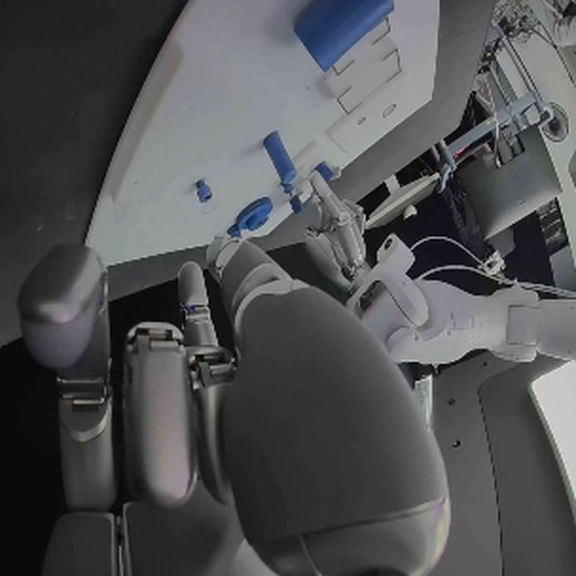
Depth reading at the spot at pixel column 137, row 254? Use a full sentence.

The range from the camera to the spot at pixel column 137, row 254 is 27.1 cm.

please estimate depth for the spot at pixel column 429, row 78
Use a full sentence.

Relative to the camera, the spot at pixel column 429, row 78 sits at a depth of 27.8 cm.

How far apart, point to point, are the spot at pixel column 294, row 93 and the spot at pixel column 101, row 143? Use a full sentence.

The spot at pixel column 294, row 93 and the spot at pixel column 101, row 143 are 15.4 cm apart.

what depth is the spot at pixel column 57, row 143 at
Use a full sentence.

The spot at pixel column 57, row 143 sits 10.6 cm from the camera.

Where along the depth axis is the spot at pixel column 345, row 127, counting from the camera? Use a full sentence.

The spot at pixel column 345, row 127 appears at a camera distance of 29.2 cm.

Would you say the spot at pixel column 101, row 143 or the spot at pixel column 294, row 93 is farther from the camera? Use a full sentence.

Of the spot at pixel column 101, row 143 and the spot at pixel column 294, row 93, the one sitting further away is the spot at pixel column 294, row 93.

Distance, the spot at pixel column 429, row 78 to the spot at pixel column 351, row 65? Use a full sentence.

The actual distance between the spot at pixel column 429, row 78 and the spot at pixel column 351, row 65 is close to 18.3 cm.

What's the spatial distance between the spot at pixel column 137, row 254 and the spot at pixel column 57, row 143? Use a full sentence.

Going straight from the spot at pixel column 137, row 254 to the spot at pixel column 57, row 143 covers 17.5 cm.

